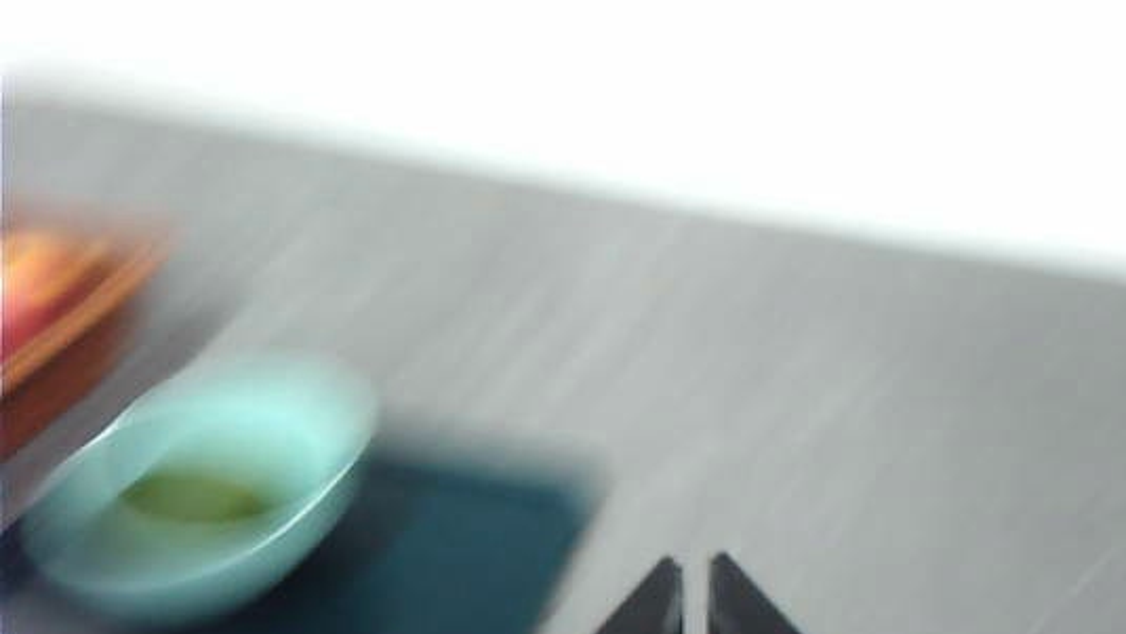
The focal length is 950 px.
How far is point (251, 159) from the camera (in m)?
0.814
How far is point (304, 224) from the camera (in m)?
0.733
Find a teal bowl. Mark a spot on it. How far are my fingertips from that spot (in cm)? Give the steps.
Where the fingertips would meet: at (697, 587), depth ~ 12.3 cm
Teal bowl: at (226, 472), depth ~ 44.8 cm
Forward = object depth - fingertip depth = 44.8 - 12.3 = 32.5 cm
Right of the fingertips ~ -21.9 cm
Down from the fingertips ~ 2.4 cm
Distance = sqrt(forward**2 + right**2 + down**2) = sqrt(32.5**2 + (-21.9)**2 + 2.4**2) = 39.3 cm
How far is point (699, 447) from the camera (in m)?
0.554
